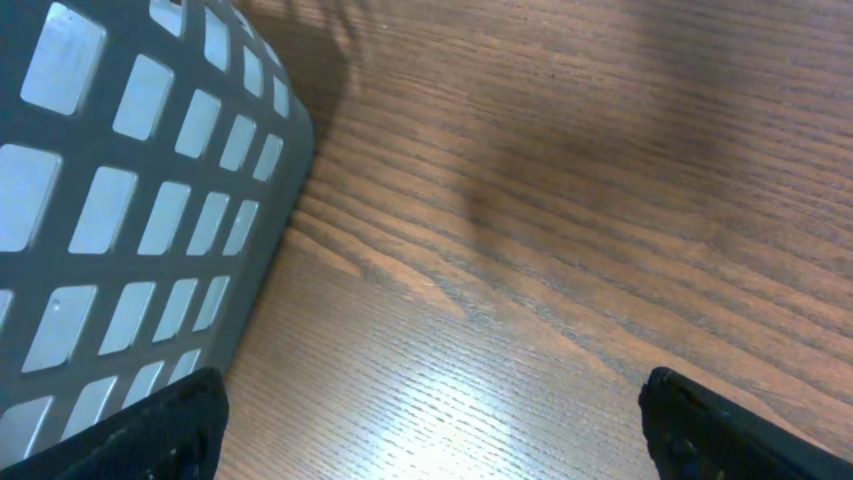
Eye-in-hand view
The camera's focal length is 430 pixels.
gripper line to the grey basket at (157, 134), vertical (wrist cam)	Up 4.6 centimeters
the grey basket left or right of hand	Left
the grey basket forward distance from tips along the approach axis	5.3 centimeters
